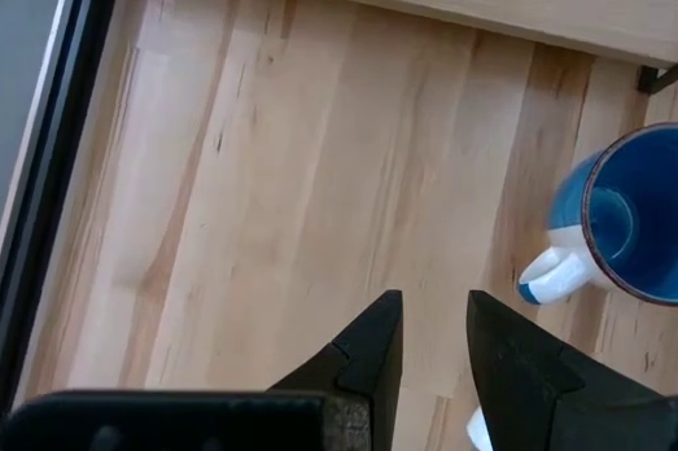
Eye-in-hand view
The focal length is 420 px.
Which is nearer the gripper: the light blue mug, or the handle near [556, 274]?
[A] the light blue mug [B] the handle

B

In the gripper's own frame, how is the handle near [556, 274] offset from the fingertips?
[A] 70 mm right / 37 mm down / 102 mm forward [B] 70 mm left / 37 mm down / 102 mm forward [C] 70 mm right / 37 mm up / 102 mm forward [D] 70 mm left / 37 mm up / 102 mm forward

A

